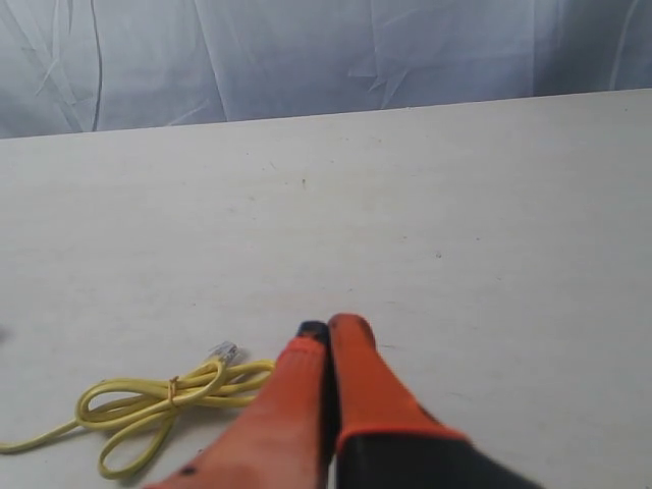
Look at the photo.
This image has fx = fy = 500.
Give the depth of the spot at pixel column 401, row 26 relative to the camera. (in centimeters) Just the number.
71.7

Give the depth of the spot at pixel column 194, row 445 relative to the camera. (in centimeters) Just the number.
29.1

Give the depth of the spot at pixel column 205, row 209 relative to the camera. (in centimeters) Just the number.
50.8

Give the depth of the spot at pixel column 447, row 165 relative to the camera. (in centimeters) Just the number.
53.1

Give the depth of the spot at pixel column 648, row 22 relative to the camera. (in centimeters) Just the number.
67.9

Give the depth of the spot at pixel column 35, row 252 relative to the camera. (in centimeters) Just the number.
47.3

